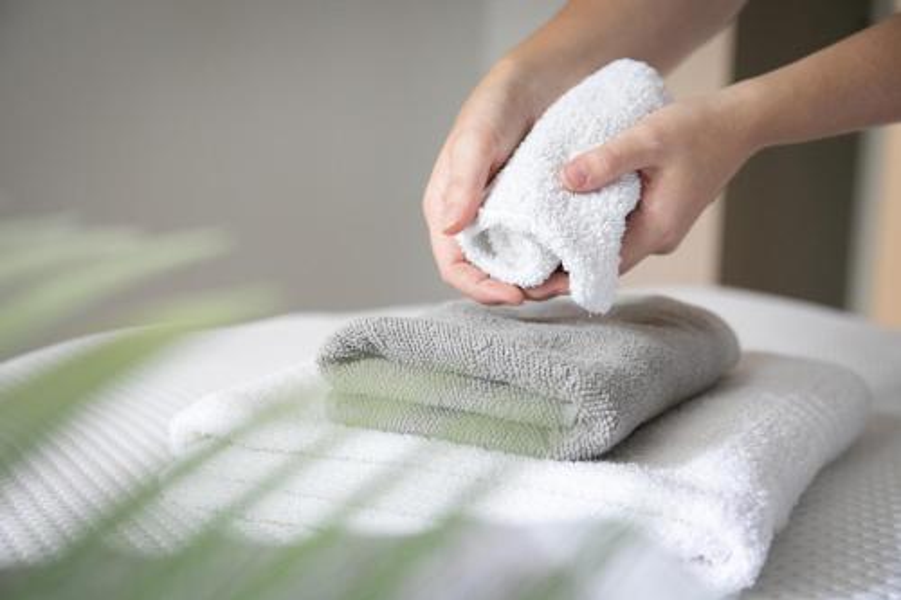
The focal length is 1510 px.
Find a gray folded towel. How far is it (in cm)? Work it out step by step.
Pixel: (525, 372)
Edges: (330, 382), (737, 357)
Apparent size = √((737 - 330)² + (382 - 357)²) = 408 px
Actual size ≈ 24.5 cm
Distance from the camera = focal length · actual size / apparent size = 1510 · 24.5 / 408 = 90.7 cm
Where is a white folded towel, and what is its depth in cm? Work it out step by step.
Pixel: (635, 483)
Edges: (164, 500), (856, 435)
Apparent size = √((856 - 164)² + (500 - 435)²) = 695 px
Actual size ≈ 39.2 cm
Distance from the camera = focal length · actual size / apparent size = 1510 · 39.2 / 695 = 85.2 cm
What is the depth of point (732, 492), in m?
0.82
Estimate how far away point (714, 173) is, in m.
1.00
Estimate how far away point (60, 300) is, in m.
0.49
